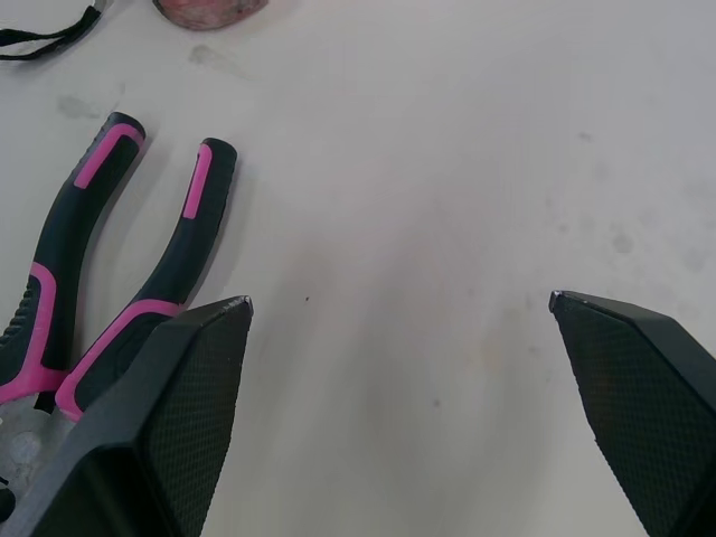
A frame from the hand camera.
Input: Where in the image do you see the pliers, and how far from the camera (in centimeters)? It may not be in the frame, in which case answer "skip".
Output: 65,241, 14.6 cm
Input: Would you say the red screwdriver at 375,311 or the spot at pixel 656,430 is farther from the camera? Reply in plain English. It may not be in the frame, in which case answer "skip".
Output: skip
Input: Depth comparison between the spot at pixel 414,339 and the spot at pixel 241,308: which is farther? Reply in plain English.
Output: The spot at pixel 414,339 is further away.
